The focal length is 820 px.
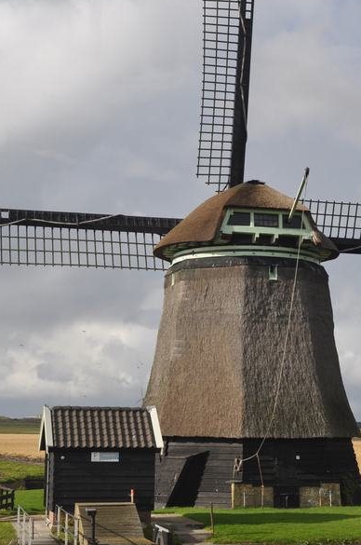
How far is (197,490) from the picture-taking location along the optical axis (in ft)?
101

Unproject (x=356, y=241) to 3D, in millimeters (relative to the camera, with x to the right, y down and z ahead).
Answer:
(8494, -1474, 38893)

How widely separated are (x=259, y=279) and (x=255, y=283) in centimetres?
25

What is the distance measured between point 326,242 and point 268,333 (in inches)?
207

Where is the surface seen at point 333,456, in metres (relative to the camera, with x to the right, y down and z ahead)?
(6.00, 7.23, 31.76)

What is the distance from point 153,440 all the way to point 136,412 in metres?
1.32

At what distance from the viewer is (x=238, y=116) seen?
3818 centimetres

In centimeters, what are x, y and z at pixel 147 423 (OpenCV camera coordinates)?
(-104, 478, 2600)

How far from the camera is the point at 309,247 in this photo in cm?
3362

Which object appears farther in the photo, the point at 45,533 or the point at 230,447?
the point at 230,447

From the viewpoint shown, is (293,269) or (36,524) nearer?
(36,524)

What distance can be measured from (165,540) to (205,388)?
38.3ft

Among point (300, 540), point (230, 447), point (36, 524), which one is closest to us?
point (300, 540)

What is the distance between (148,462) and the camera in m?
25.4

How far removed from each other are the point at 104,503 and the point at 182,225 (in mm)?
14480

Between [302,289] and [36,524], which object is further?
[302,289]

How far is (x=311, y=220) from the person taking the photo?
3389 cm

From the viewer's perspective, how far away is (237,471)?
29850 millimetres

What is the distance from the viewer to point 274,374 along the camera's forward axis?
1225 inches

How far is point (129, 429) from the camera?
84.3ft

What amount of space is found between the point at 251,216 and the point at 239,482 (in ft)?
34.3

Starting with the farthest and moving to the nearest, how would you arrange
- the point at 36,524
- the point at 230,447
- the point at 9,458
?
the point at 9,458
the point at 230,447
the point at 36,524

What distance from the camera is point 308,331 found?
1270 inches
